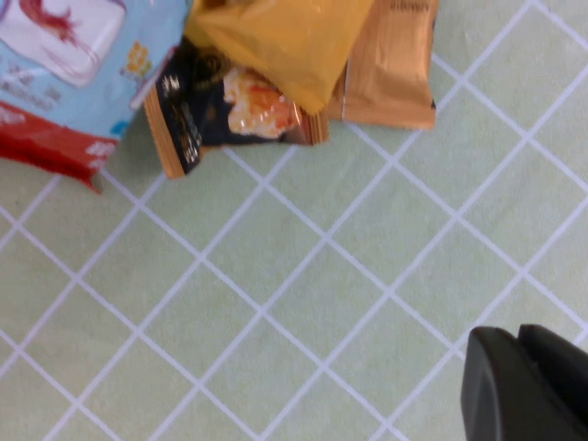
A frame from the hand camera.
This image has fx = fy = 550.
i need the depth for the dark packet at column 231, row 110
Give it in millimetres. around 250 millimetres
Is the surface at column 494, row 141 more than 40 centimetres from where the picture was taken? no
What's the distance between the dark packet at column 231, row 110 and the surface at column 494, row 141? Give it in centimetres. around 12.7 centimetres
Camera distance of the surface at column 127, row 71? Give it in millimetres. around 206 millimetres
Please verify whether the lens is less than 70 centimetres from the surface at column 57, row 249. yes
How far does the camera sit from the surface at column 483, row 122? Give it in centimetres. around 26.9 centimetres
